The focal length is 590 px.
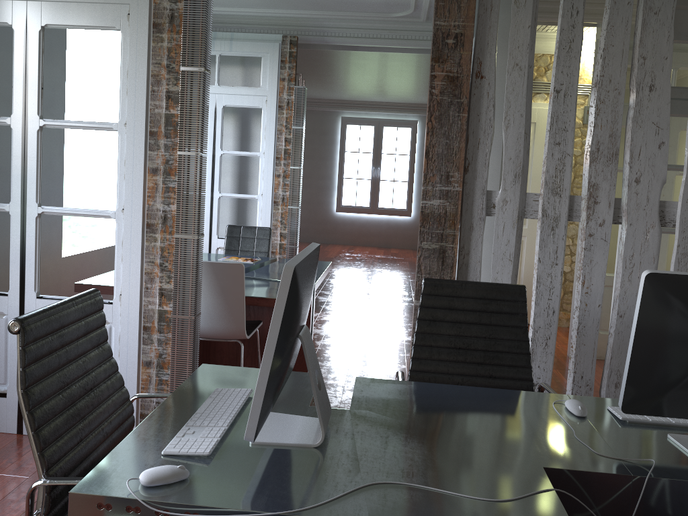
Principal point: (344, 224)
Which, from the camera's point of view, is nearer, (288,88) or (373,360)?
(373,360)

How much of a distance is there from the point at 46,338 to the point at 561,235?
2114 mm

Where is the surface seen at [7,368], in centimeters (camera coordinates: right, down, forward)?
(-173, 74, 306)

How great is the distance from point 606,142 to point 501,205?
0.53 metres

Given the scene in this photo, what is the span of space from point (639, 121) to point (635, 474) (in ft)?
5.56

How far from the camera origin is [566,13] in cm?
262

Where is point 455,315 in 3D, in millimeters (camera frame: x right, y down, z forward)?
(450, 367, 2410)

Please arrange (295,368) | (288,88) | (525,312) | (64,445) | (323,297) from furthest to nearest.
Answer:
(323,297), (288,88), (295,368), (525,312), (64,445)

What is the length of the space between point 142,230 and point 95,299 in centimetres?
114

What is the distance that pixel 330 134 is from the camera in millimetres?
12455

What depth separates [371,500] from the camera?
126 centimetres

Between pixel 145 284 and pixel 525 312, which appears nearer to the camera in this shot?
pixel 525 312

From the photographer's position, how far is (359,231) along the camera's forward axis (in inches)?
494

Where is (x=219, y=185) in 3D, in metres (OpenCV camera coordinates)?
(-1.27, -0.40, 6.05)

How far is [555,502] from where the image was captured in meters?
1.30

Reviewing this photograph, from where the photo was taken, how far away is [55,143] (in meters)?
2.95

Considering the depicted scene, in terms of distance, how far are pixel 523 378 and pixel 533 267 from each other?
401 cm

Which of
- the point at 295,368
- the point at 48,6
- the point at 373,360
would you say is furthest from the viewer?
the point at 373,360

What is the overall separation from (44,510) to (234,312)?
6.25 ft

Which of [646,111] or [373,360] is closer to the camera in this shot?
[646,111]

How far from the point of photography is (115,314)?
2972 millimetres

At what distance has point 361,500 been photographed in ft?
4.14

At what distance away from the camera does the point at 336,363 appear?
4.53m
